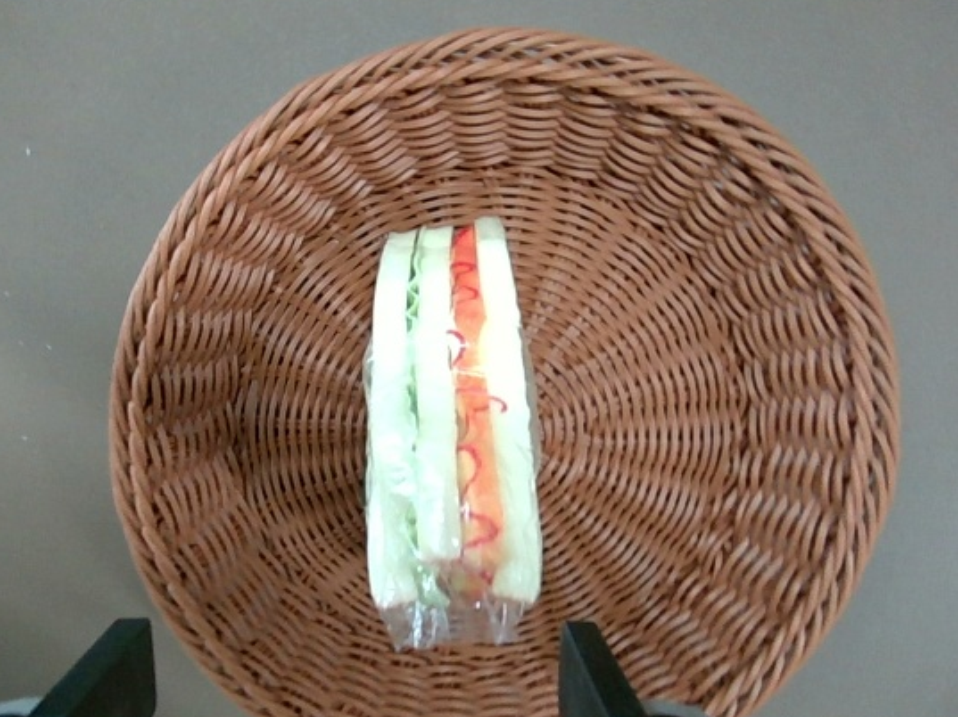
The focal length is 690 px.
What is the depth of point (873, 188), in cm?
29.2
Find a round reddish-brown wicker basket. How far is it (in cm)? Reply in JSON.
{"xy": [707, 329], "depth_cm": 29.1}
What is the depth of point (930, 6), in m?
0.281
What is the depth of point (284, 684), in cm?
27.8
